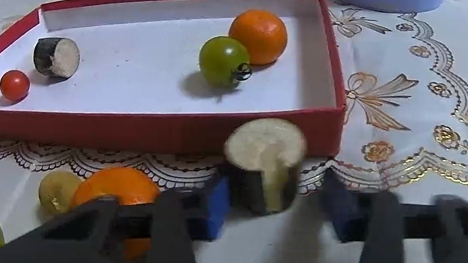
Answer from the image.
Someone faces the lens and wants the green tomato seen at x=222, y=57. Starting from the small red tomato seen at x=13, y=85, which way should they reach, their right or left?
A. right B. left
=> B. left
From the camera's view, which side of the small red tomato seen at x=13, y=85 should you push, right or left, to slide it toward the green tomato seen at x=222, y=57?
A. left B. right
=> A. left
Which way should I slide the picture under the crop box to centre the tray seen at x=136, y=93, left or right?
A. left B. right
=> B. right
